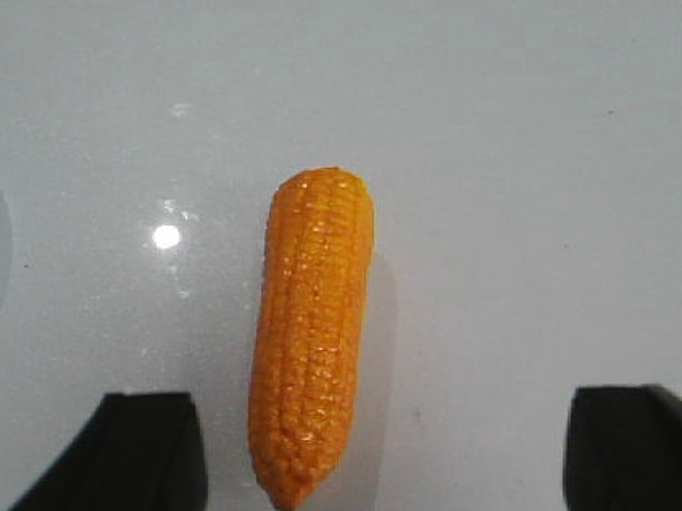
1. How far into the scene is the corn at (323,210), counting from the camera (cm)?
31.5 centimeters
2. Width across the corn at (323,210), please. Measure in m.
0.038 meters
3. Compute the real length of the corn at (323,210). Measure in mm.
133 millimeters
